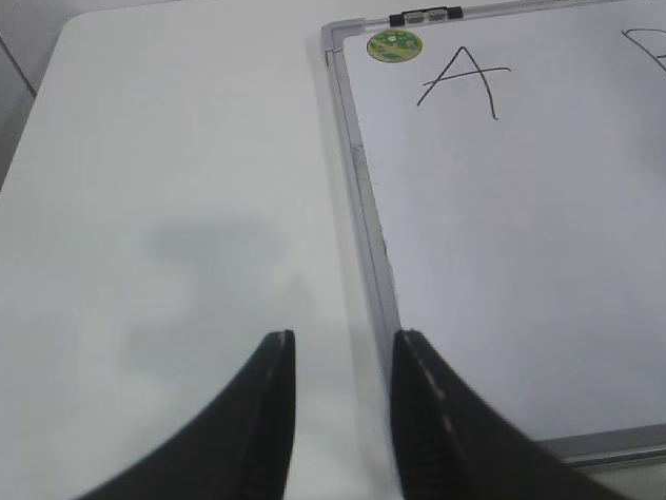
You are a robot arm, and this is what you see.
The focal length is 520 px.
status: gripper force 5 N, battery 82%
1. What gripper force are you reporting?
5 N.
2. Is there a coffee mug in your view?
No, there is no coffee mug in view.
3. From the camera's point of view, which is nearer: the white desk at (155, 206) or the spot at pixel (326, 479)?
the spot at pixel (326, 479)
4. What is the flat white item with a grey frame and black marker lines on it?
A whiteboard.
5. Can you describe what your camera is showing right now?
A grey-framed whiteboard with a handwritten letter A and part of another mark lies on a pale surface, with a green oval near its corner and two dark, blurry gripper fingers in the foreground.
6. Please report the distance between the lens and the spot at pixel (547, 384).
~31.6 centimeters
